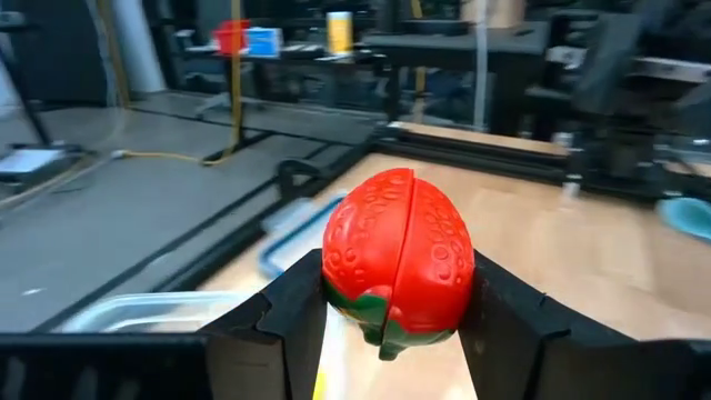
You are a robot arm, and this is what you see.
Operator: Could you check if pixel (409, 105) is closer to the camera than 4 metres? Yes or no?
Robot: yes
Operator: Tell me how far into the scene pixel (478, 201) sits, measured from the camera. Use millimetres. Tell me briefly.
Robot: The depth of pixel (478, 201) is 476 millimetres.
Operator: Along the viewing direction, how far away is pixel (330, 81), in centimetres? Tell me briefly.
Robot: Pixel (330, 81) appears at a camera distance of 366.7 centimetres.
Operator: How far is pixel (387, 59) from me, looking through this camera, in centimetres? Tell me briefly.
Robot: The camera is separated from pixel (387, 59) by 97.9 centimetres.
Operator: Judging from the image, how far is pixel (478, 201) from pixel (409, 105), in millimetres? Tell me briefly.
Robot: A straight line from pixel (478, 201) to pixel (409, 105) would be 2069 millimetres long.
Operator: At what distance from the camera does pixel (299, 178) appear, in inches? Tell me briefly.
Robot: The distance from the camera to pixel (299, 178) is 20.7 inches.
